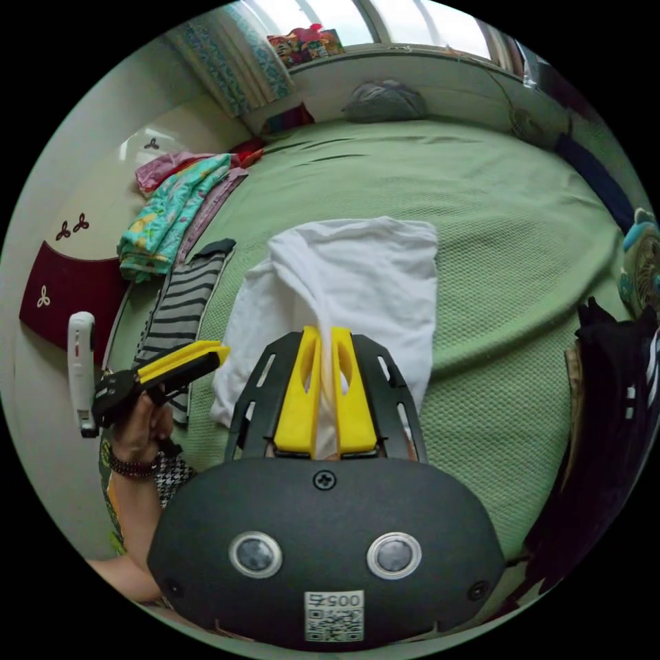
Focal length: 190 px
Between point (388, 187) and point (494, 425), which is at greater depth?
Probably point (388, 187).
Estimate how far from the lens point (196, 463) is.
297 millimeters or so.
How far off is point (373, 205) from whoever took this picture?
I'd estimate 344 millimeters.
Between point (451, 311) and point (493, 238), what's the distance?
About 188 millimeters apart.
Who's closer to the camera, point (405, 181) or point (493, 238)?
Pretty sure it's point (493, 238).
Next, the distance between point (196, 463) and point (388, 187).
Approximately 749 millimeters.
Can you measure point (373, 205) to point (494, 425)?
It comes to 441 millimeters.
